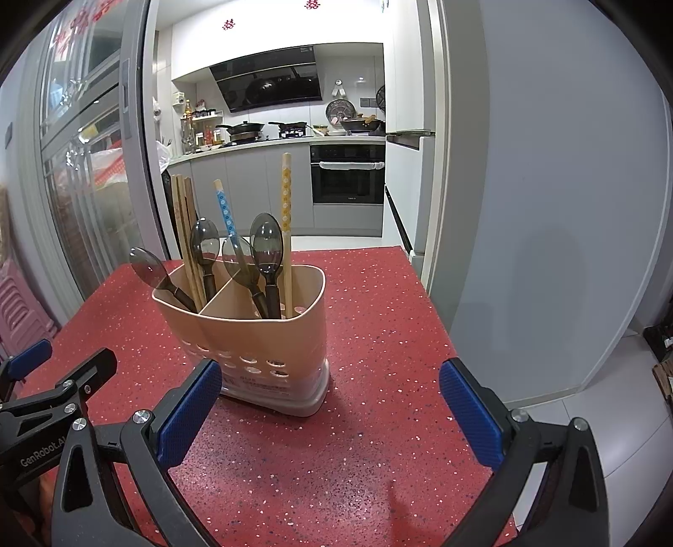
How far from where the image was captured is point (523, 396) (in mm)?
628

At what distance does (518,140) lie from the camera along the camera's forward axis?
27.6cm

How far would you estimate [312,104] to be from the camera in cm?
183.2

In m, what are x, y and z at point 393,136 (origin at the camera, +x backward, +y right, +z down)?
(-0.878, 0.248, -0.592)

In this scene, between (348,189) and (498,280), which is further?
(348,189)

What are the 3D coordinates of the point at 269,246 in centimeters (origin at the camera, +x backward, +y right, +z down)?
(-21.1, -5.0, -3.3)

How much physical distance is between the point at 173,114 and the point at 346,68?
1571mm

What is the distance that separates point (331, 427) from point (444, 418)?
4.41 inches

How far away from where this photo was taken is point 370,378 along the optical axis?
0.874ft

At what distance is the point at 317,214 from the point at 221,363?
179.4cm

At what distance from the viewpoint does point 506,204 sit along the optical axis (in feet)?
1.12

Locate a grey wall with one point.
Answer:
[547,211]

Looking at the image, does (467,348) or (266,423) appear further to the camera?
(467,348)

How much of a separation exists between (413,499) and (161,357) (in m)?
0.34

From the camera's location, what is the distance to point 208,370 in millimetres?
93

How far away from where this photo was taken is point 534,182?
12.08 inches

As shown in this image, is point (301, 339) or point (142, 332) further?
point (142, 332)

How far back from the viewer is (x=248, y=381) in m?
0.21
